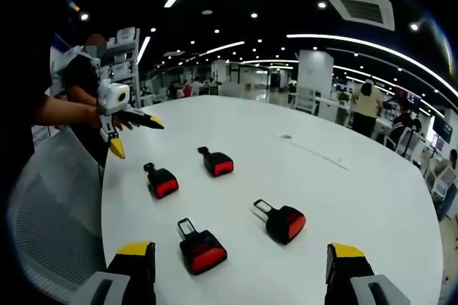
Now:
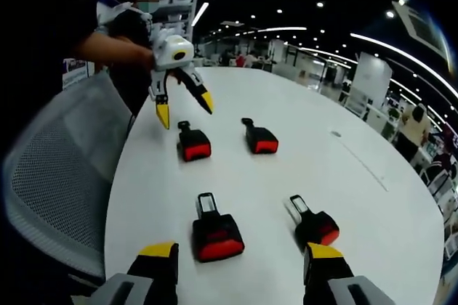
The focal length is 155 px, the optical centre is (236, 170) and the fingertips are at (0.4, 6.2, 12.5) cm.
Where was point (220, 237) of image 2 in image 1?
[203, 248]
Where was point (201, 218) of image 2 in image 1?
[185, 239]
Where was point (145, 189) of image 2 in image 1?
[131, 230]
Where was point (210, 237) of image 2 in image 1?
[195, 251]
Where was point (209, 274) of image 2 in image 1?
[203, 284]
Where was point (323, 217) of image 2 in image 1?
[287, 210]
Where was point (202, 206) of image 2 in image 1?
[183, 230]
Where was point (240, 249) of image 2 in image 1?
[224, 254]
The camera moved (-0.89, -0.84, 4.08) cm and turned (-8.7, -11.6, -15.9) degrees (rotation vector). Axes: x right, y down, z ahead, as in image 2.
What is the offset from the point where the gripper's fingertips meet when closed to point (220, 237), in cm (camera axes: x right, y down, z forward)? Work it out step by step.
In image 1: (203, 248)
Lens distortion: too large to triangulate
Estimated depth ≈ 14.9 cm
Right of the camera ≈ -1.7 cm
Down from the camera ≈ 6.8 cm
From the fingertips = (right, down, depth) - fingertips = (-1.7, 6.8, 14.9) - (0.4, 6.2, 12.5) = (-2.1, 0.6, 2.4) cm
Is that point where the fingertips would close? no
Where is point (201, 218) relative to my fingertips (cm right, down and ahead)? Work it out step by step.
In image 1: (185, 239)
Lens distortion: too large to triangulate
Estimated depth ≈ 16.6 cm
Right of the camera ≈ -3.9 cm
Down from the camera ≈ 5.4 cm
From the fingertips = (right, down, depth) - fingertips = (-3.9, 5.4, 16.6) - (0.4, 6.2, 12.5) = (-4.3, -0.8, 4.1) cm
Is that point where the fingertips would close? no
